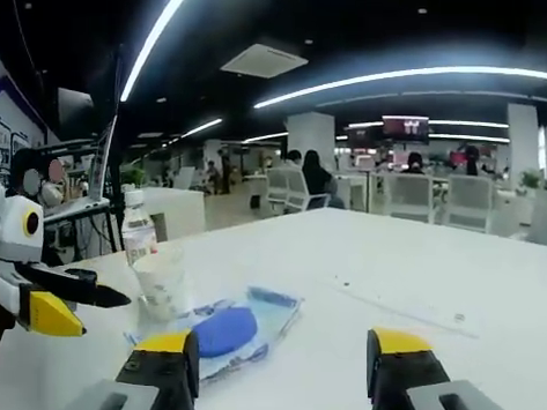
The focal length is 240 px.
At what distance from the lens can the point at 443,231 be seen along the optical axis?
66.1cm

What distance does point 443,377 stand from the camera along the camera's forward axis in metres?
0.050

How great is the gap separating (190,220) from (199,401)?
190.6 cm

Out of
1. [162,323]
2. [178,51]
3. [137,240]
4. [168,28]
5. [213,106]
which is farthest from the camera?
[213,106]

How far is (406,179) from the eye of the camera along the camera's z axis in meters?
2.159

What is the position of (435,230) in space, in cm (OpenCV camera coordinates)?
(53.8, 7.5, 68.5)

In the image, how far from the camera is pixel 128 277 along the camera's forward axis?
0.428 metres

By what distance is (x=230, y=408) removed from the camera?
160 mm

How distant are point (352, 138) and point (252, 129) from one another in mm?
2416

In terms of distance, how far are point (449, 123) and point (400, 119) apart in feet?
8.540

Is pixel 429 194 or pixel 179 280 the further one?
pixel 429 194

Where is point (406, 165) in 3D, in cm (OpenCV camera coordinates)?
(164.7, -51.7, 271.1)

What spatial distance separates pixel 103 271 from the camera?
0.447 meters

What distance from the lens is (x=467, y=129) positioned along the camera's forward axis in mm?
3858

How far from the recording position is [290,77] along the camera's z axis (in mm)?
4025

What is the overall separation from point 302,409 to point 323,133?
5449 millimetres

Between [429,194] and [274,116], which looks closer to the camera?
[429,194]

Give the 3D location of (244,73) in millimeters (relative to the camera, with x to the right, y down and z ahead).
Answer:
(-473, -2155, 3561)

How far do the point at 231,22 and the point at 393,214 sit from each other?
285.7cm

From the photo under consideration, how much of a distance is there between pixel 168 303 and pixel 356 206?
12.500ft

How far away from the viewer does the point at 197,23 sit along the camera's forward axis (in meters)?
2.185

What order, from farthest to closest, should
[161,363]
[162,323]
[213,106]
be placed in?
[213,106] → [162,323] → [161,363]

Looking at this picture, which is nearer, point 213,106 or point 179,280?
point 179,280
